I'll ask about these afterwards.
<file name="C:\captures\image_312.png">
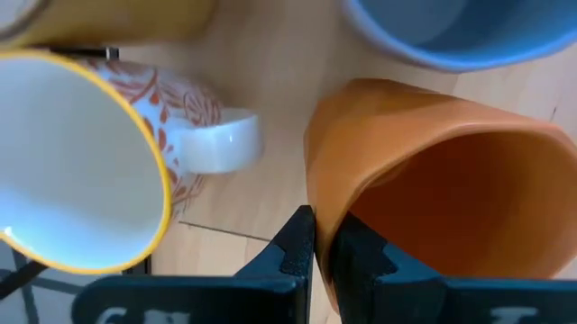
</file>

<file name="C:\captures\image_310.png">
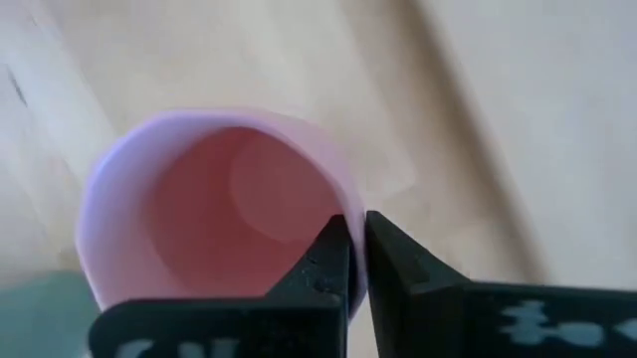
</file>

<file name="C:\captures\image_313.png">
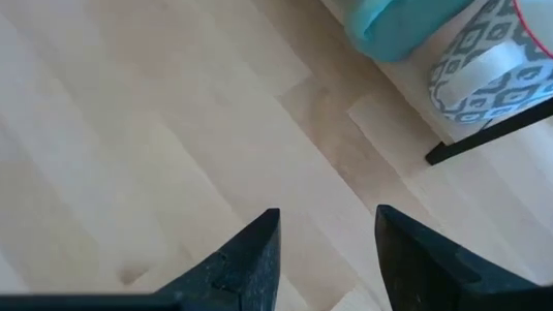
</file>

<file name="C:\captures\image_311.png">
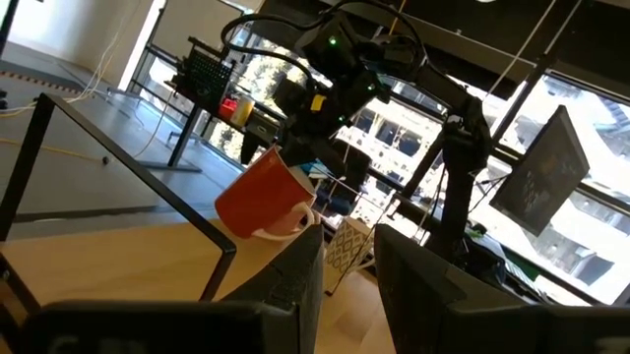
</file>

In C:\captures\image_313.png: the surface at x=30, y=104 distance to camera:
10.8in
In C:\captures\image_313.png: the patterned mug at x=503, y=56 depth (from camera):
7.7in
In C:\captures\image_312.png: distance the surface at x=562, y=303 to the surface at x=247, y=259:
10.5in
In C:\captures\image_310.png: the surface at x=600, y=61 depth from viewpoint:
7.5in
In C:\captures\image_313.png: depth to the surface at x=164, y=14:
12.6in
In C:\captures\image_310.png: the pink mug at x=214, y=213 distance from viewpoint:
5.9in
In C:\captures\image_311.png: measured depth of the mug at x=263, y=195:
17.1in
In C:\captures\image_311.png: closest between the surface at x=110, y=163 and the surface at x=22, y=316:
the surface at x=22, y=316
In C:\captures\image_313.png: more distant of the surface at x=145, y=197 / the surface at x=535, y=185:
the surface at x=535, y=185
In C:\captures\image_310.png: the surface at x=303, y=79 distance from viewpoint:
9.3in
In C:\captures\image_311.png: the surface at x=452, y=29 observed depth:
107.5in
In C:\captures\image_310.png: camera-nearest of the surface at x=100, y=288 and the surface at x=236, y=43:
the surface at x=100, y=288
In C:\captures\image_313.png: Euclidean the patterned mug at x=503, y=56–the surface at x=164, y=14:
11.0in
